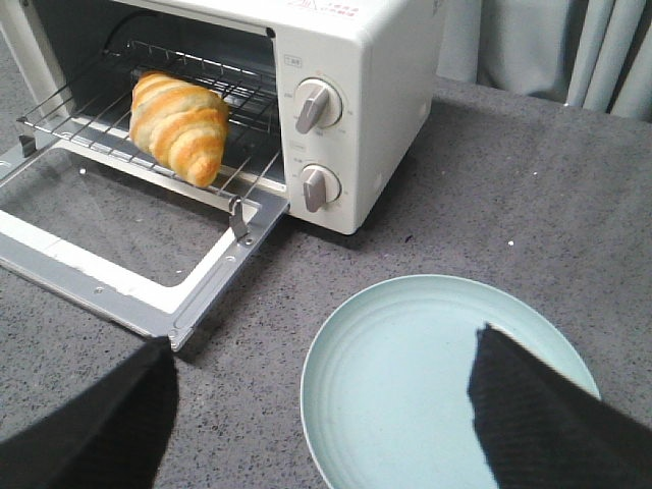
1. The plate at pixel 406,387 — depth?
The distance from the camera to the plate at pixel 406,387 is 35.9 centimeters.
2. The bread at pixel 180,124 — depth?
The distance from the camera to the bread at pixel 180,124 is 39.6 centimeters.
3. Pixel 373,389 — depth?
The distance from the camera to pixel 373,389 is 35.8 centimeters.
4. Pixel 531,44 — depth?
The distance from the camera to pixel 531,44 is 62.5 centimeters.
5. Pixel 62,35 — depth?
The distance from the camera to pixel 62,35 is 48.4 centimeters.
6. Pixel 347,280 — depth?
The distance from the camera to pixel 347,280 is 43.1 centimeters.
